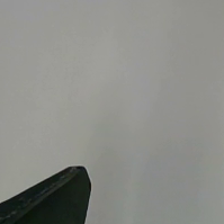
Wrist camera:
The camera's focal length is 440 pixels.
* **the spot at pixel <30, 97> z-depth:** 17.0 inches
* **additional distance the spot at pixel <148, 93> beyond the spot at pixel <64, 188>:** 11.2 inches
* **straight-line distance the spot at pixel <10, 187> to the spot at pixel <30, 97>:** 3.4 inches
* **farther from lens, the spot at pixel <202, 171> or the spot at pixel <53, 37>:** the spot at pixel <53, 37>
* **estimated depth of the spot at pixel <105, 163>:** 15.5 inches
